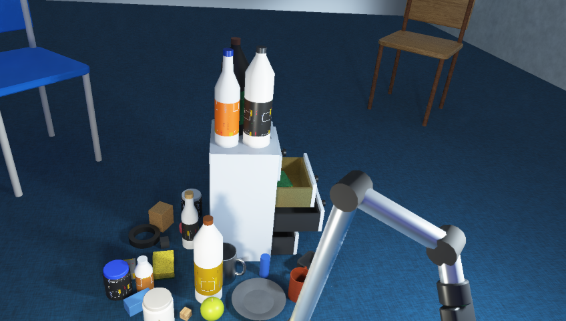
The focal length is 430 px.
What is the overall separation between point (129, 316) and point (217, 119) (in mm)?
656

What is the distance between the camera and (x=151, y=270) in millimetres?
1338

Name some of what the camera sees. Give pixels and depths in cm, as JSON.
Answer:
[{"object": "cube", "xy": [185, 313], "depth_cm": 129.3}, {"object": "plate", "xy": [258, 299], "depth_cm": 139.1}, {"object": "mug", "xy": [295, 285], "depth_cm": 136.2}, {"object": "box", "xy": [161, 215], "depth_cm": 159.7}]

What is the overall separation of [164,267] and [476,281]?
110.9 cm

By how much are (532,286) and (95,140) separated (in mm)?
1910

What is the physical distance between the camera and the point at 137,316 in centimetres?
130.0

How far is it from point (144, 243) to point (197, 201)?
0.825 feet

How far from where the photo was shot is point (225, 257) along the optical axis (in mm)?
1486

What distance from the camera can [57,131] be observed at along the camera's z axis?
226.0cm

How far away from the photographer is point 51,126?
218.1 centimetres

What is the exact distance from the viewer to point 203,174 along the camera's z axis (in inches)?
79.22

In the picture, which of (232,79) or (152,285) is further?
(152,285)

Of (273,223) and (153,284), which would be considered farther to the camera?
(273,223)

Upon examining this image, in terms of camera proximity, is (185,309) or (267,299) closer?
(185,309)

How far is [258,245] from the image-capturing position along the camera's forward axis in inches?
59.43

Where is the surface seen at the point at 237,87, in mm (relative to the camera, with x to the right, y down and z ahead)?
(-136, -217, 1269)

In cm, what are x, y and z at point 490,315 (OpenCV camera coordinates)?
(68.6, 51.4, 141.5)

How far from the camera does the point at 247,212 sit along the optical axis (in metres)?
1.432
